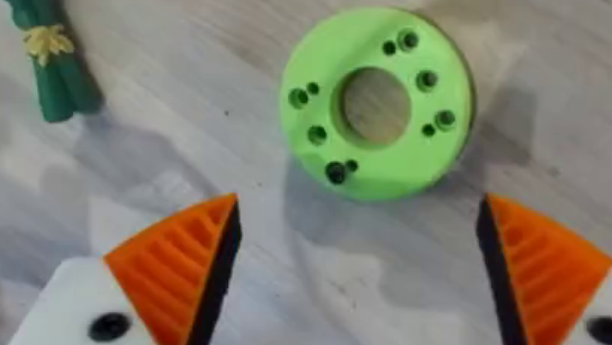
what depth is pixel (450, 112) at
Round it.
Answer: about 24cm
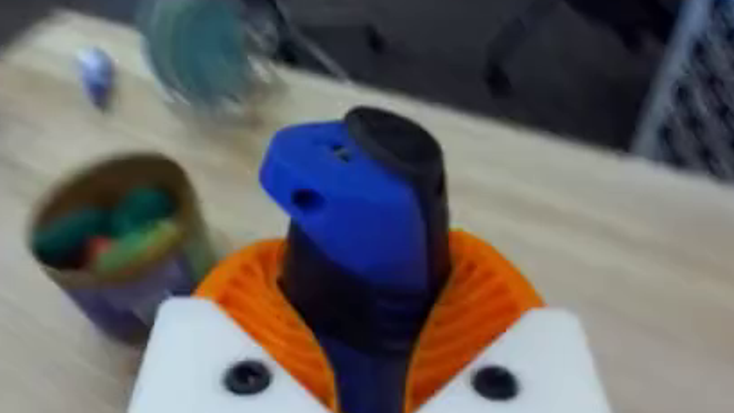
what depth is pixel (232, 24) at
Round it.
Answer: about 75cm
